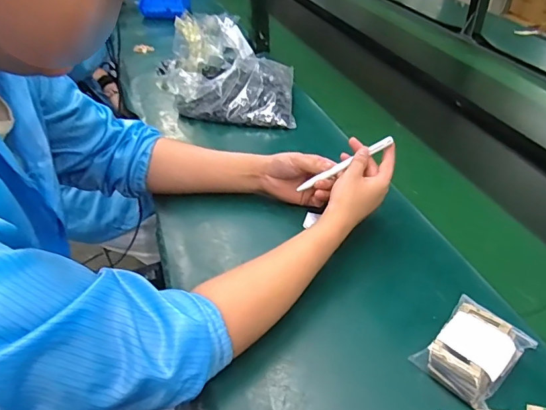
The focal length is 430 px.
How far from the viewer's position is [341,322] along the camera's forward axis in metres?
0.472

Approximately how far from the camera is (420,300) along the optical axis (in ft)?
1.577

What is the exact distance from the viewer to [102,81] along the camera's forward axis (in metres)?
1.188

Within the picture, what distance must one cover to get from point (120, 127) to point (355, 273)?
0.389 metres

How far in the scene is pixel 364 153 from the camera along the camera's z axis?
21.78 inches

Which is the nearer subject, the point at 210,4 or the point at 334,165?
the point at 334,165

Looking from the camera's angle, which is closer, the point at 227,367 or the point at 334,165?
the point at 227,367

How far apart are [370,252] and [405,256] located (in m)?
0.045

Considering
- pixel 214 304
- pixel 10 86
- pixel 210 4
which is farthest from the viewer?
pixel 210 4

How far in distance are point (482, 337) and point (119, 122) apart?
551 millimetres

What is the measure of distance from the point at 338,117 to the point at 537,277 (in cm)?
48.5

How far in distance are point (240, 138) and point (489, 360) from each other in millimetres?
588

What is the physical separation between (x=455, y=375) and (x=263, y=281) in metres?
0.207

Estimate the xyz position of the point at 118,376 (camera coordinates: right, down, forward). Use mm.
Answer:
(-117, 134, 354)

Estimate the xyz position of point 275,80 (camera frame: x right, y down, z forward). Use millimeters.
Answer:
(12, -243, 871)

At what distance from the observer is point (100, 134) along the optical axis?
0.632 metres

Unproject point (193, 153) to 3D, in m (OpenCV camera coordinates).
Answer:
(-0.108, -0.072, 0.651)

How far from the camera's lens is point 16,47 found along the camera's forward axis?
1.269 feet

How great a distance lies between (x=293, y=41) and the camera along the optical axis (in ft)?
3.705

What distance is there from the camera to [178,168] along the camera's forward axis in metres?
0.660

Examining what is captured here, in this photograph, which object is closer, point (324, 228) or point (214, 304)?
point (214, 304)

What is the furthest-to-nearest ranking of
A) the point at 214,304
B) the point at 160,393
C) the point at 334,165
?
the point at 334,165, the point at 214,304, the point at 160,393

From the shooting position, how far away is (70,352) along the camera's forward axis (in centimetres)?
34.0
